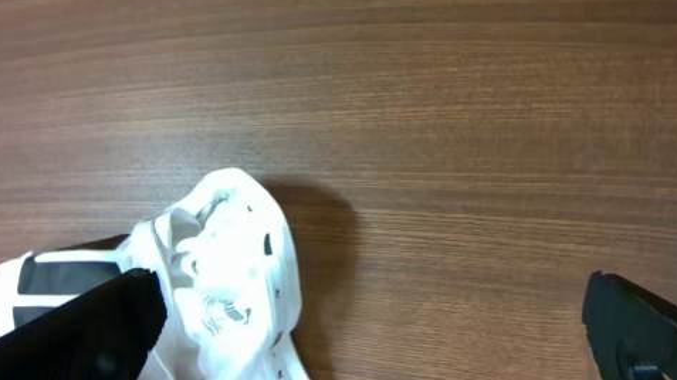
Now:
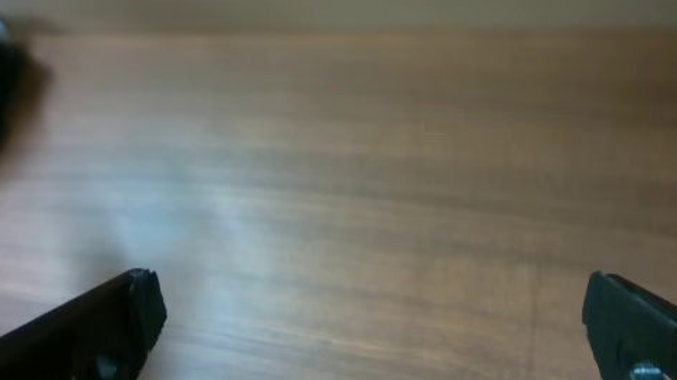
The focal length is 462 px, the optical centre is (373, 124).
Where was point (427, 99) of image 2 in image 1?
[387, 27]
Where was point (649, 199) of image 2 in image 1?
out of view
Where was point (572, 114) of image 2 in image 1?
[636, 21]
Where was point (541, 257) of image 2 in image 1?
hidden
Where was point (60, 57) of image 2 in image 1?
out of view
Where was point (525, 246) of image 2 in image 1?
[567, 272]
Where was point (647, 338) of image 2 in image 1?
on the gripper
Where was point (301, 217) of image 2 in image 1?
hidden
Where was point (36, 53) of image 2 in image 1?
out of view
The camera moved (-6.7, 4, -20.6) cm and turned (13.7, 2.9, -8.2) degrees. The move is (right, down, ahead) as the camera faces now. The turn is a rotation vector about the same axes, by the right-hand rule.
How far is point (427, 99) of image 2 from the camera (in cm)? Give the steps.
Match in image 1: (387, 27)
Lens distortion: small
Corrected for the turn = (387, 27) rotated by (-13.7, -2.9, 8.2) degrees = (369, 140)
Disparity in x = 369 - 427 = -58 px
Pixels from centre = 369 - 373 = -4 px
Depth = (focal length × move right - pixels from centre × move ahead) / disparity = (462 × (-6.7) - (-4) × (-20.6)) / (-58) = (-3095.4 - 82.4) / (-58) = -3177.8 / (-58) = 54.8 cm
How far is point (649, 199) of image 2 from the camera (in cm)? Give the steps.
Match in image 1: out of view, so can't triangulate
Estimated depth ≈ 44.4 cm
